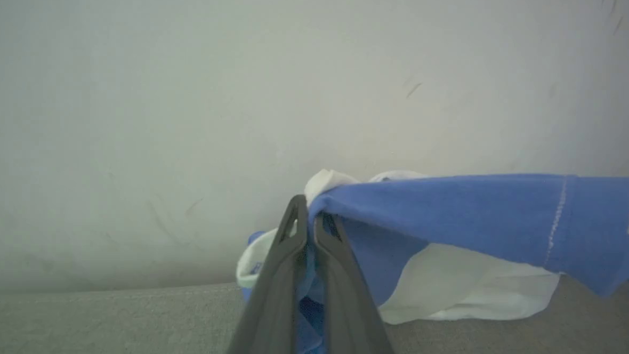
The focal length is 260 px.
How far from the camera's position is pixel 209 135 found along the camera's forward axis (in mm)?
235

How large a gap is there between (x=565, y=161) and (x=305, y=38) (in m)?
0.318

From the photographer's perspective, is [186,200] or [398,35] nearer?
[398,35]

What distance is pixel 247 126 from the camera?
0.763 feet

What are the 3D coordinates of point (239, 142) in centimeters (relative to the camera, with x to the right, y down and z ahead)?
(-7.0, -3.2, 24.2)

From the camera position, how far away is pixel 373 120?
23.7cm

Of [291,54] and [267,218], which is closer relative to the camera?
[291,54]

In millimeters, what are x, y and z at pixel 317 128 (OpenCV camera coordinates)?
(2, -43, 238)

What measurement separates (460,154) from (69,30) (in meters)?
0.347

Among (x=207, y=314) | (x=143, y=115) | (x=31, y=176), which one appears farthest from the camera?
(x=31, y=176)

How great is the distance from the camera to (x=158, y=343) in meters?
0.169

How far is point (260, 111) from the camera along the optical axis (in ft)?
0.734

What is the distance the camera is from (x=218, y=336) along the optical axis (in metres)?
0.176

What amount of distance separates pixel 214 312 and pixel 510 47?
1.013 ft

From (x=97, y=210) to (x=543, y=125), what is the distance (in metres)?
0.476

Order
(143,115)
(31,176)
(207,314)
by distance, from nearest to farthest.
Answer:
(207,314) → (143,115) → (31,176)

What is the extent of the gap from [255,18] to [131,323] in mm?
227

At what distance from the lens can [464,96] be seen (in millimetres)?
226

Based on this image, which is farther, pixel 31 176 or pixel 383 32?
pixel 31 176

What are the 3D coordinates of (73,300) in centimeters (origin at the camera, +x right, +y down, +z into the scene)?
(-17.8, 9.1, 19.0)

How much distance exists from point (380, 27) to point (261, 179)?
0.176m

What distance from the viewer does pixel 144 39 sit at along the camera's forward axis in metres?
0.182

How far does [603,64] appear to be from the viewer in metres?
0.215
